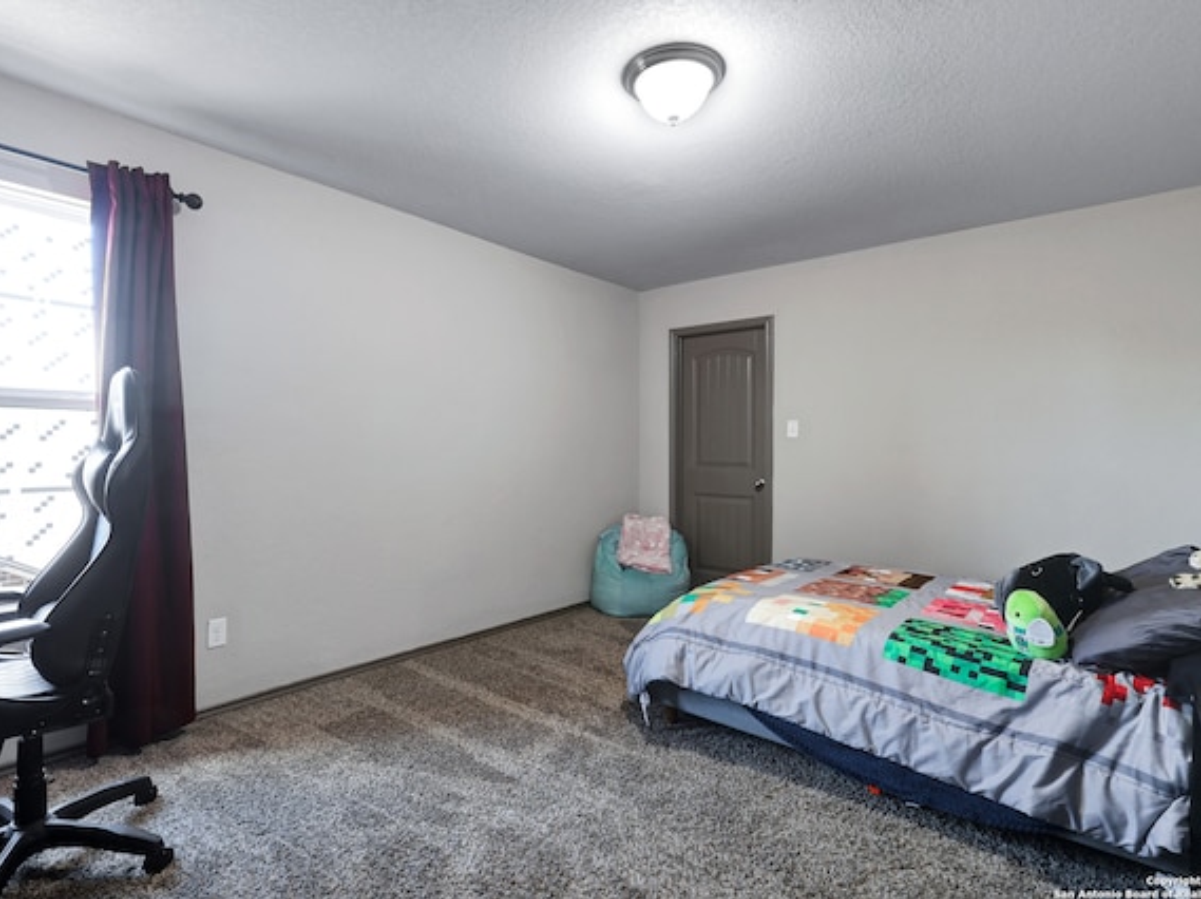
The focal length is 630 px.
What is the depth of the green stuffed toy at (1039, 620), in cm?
192.0
